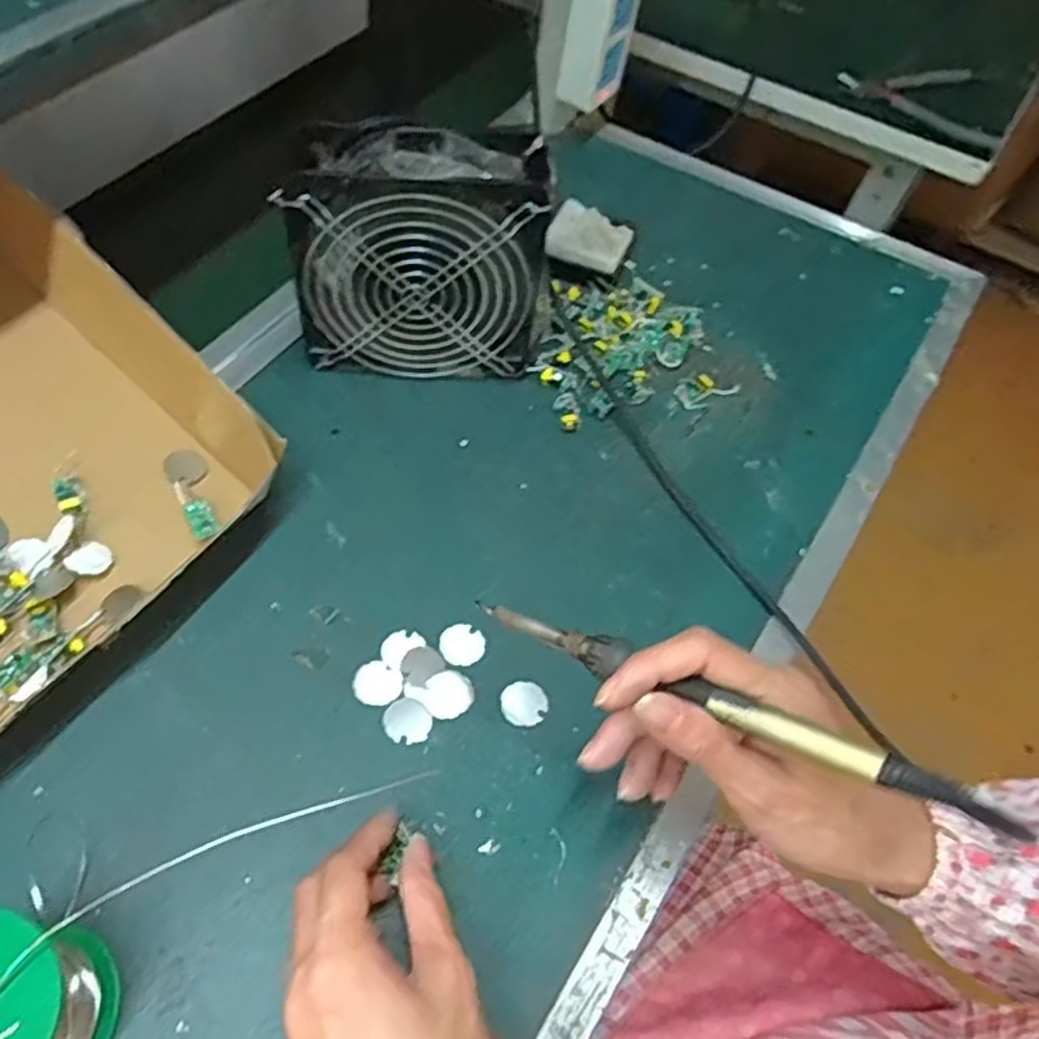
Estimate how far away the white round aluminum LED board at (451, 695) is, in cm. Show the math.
Edges: (423, 696), (474, 696)
Physical size ≈ 2.8 cm
Apparent size = 474 - 423 = 51 px
Focal length ≈ 770 px
Depth = focal length × physical size / apparent size = 770 × 2.8 / 51 = 42.3 cm
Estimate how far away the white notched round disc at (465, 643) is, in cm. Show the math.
Edges: (438, 645), (486, 645)
Physical size ≈ 2.7 cm
Apparent size = 486 - 438 = 48 px
Depth = focal length × physical size / apparent size = 770 × 2.7 / 48 = 43.3 cm
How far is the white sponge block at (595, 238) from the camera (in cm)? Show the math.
Edges: (550, 222), (626, 257)
Physical size ≈ 6.5 cm
Apparent size = √((626 - 550)² + (257 - 222)²) = 84 px
Depth = focal length × physical size / apparent size = 770 × 6.5 / 84 = 59.6 cm
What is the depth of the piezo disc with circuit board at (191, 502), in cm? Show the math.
Edges: (177, 450), (215, 536)
Physical size ≈ 5.7 cm
Apparent size = √((215 - 177)² + (536 - 450)²) = 94 px
Depth = focal length × physical size / apparent size = 770 × 5.7 / 94 = 46.7 cm
